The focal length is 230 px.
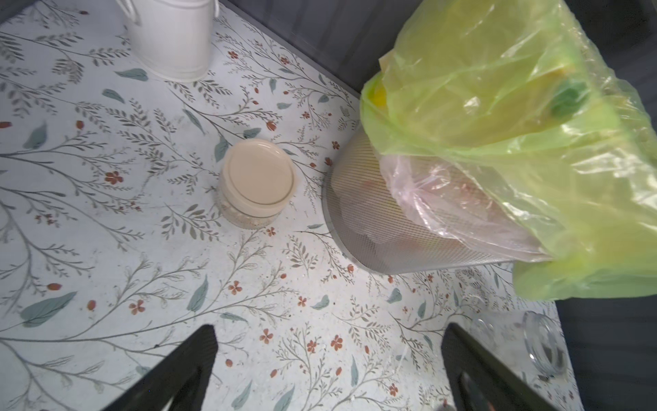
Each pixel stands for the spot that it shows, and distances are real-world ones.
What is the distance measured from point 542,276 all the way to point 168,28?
0.431 meters

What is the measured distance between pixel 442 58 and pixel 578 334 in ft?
2.693

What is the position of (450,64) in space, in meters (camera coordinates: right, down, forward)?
(0.072, -0.078, 0.136)

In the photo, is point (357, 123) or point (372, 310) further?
point (357, 123)

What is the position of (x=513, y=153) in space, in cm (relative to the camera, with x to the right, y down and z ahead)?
(10.0, -2.6, 12.4)

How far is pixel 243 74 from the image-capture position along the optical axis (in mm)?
367

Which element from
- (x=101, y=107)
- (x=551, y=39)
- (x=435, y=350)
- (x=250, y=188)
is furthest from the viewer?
(x=435, y=350)

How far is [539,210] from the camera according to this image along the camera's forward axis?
13.6cm

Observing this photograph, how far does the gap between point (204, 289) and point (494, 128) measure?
11.19 inches

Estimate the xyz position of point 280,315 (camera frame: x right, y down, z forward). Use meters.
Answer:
(-0.057, 0.123, 0.275)

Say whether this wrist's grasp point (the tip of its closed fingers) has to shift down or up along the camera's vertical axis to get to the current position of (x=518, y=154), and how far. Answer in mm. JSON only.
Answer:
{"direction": "up", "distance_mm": 76}

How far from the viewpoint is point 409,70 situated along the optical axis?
155mm

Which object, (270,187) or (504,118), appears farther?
(270,187)

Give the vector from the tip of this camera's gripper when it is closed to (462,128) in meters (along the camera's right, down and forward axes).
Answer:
(0.083, -0.095, 0.047)

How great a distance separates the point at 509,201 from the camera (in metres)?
0.141

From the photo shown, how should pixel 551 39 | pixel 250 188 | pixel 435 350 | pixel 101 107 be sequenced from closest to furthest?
pixel 551 39
pixel 250 188
pixel 101 107
pixel 435 350

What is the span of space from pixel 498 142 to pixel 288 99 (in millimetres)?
345

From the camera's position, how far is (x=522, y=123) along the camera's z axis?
12.1 centimetres

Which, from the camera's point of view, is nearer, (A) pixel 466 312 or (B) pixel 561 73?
(B) pixel 561 73

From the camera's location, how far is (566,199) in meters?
0.125

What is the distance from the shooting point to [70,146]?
23.2 centimetres

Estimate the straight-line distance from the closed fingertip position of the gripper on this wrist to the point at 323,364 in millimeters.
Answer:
227

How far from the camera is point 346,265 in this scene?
0.343 meters

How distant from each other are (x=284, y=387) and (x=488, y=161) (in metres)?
0.280

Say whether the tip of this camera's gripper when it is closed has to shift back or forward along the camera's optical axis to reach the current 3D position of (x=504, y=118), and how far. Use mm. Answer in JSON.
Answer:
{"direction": "forward", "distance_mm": 30}

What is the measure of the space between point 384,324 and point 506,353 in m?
0.212

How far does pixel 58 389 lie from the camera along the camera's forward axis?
0.179 metres
